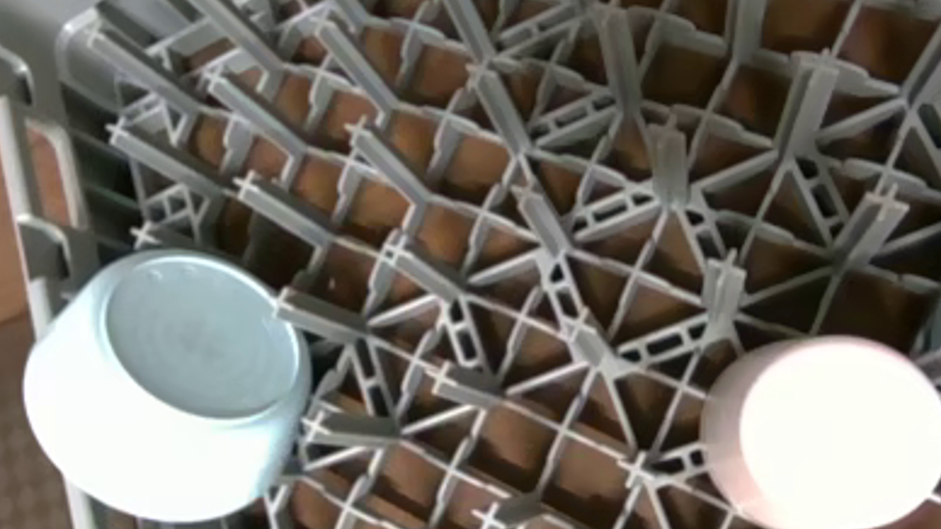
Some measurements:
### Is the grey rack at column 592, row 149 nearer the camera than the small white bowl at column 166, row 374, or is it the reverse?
Between the small white bowl at column 166, row 374 and the grey rack at column 592, row 149, the nearer to the camera turns out to be the small white bowl.

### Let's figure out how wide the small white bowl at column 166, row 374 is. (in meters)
A gripper closing on the small white bowl at column 166, row 374 needs an opening of about 0.104 metres.

